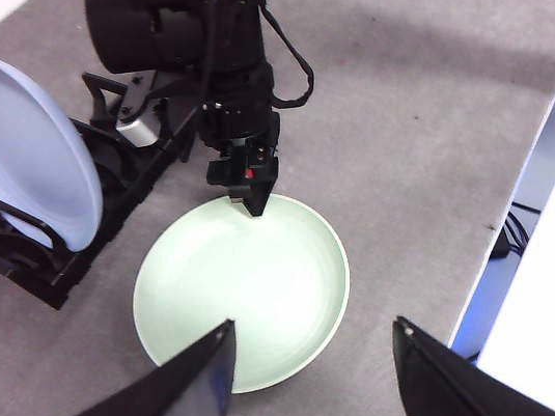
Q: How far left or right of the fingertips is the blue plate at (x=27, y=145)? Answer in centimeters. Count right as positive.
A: -27.3
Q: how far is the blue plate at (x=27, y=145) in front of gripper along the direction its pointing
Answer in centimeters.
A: 33.8
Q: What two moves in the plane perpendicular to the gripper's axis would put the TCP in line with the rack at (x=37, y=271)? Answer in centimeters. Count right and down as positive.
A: -27.4, 12.2
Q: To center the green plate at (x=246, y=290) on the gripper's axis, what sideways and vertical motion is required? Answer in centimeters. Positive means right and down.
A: -6.6, 13.4
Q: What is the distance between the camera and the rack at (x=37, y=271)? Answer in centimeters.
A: 46.9
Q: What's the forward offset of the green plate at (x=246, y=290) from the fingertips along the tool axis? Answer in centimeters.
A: 29.3
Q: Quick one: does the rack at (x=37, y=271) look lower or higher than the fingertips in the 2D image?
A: higher
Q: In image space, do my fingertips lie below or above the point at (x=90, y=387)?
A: above
